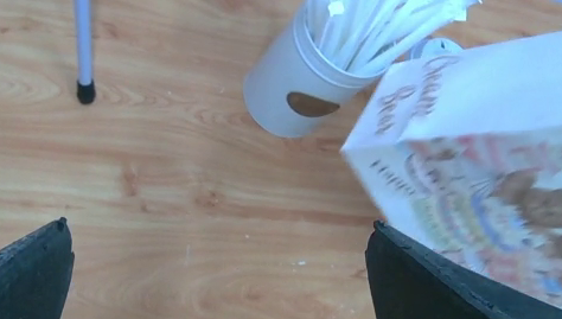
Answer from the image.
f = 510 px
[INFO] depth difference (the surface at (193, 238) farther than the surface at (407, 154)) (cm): 16
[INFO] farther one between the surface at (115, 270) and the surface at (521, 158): surface at (115, 270)
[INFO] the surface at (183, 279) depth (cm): 51
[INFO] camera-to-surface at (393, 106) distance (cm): 41
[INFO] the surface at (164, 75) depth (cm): 58
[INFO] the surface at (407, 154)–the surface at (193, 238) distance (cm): 26
